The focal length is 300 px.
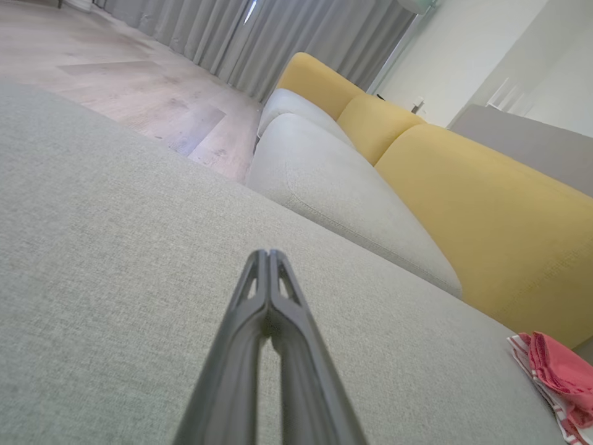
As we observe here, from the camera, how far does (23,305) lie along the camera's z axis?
0.443 feet

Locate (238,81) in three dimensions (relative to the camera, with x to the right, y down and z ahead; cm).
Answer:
(-65.1, -156.8, 335.9)

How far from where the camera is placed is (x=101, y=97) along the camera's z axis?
49.80 inches

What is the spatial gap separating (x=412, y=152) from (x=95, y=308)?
1.491 meters

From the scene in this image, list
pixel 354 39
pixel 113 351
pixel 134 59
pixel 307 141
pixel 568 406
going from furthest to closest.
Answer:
pixel 354 39, pixel 134 59, pixel 307 141, pixel 568 406, pixel 113 351

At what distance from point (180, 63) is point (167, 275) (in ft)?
10.447

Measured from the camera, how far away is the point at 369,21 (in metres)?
3.213

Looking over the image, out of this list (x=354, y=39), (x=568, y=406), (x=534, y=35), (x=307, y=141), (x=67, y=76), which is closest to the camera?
(x=568, y=406)

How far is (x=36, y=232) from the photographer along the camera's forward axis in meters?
0.170

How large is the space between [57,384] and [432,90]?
2.529 m

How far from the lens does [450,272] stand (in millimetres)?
794

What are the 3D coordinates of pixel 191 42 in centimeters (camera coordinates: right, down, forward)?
(-110.5, -190.7, 314.1)

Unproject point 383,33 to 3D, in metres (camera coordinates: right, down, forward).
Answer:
(0.899, -1.964, 3.275)

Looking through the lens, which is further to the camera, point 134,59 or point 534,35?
point 134,59

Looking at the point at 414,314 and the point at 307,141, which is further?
the point at 307,141

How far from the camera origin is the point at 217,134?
1.740 m

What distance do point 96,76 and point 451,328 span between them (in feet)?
5.864

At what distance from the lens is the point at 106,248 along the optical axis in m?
0.191

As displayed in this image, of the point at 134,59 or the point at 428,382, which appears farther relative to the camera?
the point at 134,59

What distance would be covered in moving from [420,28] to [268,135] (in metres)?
2.602

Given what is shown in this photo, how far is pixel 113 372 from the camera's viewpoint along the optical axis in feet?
0.452

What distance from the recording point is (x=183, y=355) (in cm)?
16.5

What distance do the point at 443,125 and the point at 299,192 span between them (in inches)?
62.54
